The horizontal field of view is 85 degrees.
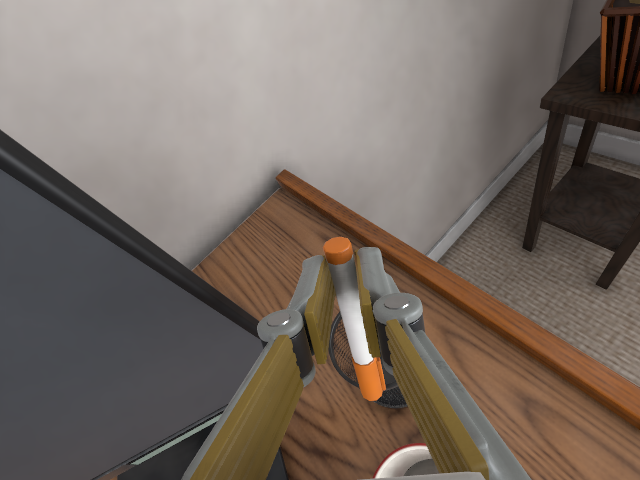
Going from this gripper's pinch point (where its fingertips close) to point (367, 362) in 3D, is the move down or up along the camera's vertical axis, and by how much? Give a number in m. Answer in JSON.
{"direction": "down", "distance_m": 0.053}

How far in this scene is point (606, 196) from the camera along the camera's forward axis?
96.6 centimetres

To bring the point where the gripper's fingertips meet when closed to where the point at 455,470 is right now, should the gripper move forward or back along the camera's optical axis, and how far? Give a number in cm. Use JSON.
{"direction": "back", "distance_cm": 9.9}

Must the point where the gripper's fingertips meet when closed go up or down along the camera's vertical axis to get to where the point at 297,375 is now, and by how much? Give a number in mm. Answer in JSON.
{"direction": "down", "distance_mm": 24}

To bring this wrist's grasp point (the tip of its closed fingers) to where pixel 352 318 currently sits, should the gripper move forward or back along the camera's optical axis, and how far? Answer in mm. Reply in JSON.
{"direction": "forward", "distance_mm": 23}

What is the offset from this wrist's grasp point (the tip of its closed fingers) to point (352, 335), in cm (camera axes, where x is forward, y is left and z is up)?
(3.2, -0.7, -3.2)

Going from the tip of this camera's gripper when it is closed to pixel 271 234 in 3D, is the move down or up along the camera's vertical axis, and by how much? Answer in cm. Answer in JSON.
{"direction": "up", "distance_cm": 3.2}

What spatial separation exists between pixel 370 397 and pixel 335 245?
0.125 meters

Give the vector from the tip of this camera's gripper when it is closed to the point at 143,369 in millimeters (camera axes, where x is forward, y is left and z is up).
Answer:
(40, 119, -55)

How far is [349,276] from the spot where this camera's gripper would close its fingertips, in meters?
0.009

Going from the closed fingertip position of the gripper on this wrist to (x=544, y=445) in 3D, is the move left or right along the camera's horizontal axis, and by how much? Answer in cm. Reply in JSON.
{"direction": "right", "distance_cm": 17.8}

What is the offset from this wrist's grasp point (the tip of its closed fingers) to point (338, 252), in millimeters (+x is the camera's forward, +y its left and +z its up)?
(-3, 3, 17)

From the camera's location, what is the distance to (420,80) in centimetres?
73.0

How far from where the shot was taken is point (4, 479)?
243 mm

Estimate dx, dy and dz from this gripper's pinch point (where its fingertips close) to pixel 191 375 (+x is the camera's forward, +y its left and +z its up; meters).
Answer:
(0.066, 0.099, -0.069)

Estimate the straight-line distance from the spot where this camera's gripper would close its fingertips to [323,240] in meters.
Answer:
0.327

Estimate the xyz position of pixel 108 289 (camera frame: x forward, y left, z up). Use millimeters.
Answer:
(156, 95, -22)

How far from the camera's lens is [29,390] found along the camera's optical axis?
0.608 feet
